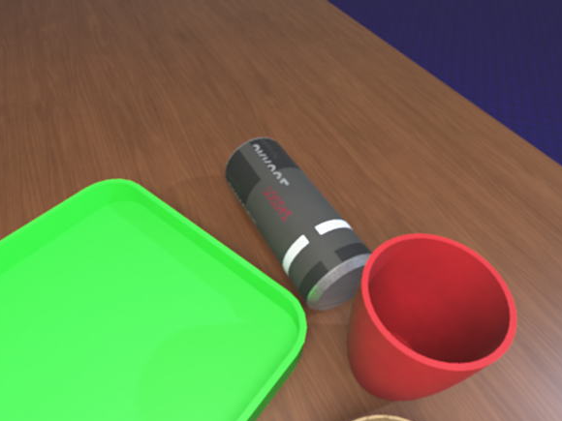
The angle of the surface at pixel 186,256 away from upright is 90 degrees.
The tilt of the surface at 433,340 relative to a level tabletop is 80 degrees.
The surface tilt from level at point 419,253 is 90 degrees.
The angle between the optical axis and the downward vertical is 41 degrees.
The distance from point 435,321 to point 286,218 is 108 millimetres.
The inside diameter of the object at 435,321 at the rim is 58 millimetres.
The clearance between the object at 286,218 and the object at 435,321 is 14 millimetres.
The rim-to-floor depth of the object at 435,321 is 90 millimetres.
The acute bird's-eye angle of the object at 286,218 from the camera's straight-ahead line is 29 degrees.
